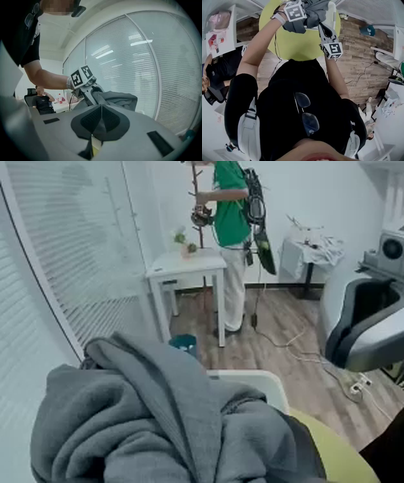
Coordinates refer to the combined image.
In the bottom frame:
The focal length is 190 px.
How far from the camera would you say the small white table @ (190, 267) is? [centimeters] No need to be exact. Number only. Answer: 154
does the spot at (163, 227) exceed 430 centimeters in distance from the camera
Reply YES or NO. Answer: NO.
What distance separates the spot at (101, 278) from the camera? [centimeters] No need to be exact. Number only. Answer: 85
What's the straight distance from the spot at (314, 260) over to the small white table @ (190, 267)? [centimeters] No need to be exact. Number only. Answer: 183
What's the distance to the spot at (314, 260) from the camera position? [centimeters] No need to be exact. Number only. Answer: 244
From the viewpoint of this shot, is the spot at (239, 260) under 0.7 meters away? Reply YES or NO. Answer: NO.
